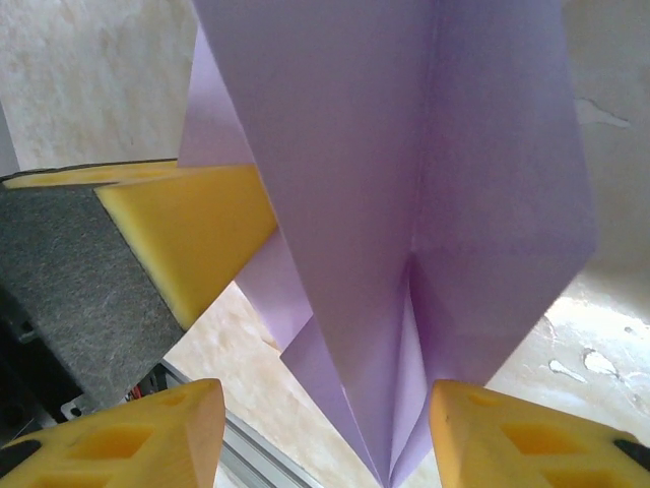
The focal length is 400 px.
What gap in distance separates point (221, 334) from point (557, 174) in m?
0.231

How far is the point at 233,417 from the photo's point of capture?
0.975 ft

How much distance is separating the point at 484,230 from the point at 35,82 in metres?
0.474

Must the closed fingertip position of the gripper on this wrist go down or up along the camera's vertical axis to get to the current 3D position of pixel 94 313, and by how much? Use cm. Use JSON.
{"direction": "up", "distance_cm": 2.1}

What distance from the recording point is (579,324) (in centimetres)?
11.8

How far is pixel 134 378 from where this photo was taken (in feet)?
0.305

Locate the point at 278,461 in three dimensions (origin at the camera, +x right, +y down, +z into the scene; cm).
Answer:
(-3.1, 14.3, 26.8)

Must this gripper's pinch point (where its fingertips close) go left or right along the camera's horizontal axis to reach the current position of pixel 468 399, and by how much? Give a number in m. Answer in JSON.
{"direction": "right", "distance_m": 0.028}

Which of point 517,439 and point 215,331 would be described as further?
point 215,331

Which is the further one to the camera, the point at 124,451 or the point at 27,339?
the point at 27,339

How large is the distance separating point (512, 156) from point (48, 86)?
434 mm

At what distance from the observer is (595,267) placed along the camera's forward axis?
4.38 inches

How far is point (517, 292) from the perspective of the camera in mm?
123

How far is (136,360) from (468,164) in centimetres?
9.9

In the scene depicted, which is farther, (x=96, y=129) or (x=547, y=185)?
(x=96, y=129)

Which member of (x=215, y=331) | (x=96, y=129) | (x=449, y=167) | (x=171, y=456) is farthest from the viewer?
(x=96, y=129)

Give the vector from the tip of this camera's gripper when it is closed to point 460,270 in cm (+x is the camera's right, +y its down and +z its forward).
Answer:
(4.2, -2.8, 3.3)

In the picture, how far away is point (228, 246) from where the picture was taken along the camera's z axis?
0.094 metres

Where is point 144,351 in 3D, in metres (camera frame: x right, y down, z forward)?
(-0.041, 0.024, 0.091)

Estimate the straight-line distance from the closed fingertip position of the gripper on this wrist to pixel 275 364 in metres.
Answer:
0.152

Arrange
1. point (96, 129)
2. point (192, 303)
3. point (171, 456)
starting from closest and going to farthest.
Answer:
point (171, 456) → point (192, 303) → point (96, 129)

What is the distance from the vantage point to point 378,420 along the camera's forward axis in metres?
0.109

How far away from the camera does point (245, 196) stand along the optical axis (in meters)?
0.097

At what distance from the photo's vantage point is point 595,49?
0.098m

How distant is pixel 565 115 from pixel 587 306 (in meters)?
0.055

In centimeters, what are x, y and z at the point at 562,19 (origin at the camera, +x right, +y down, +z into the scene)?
(6.0, -5.8, 10.1)

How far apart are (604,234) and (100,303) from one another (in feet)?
0.420
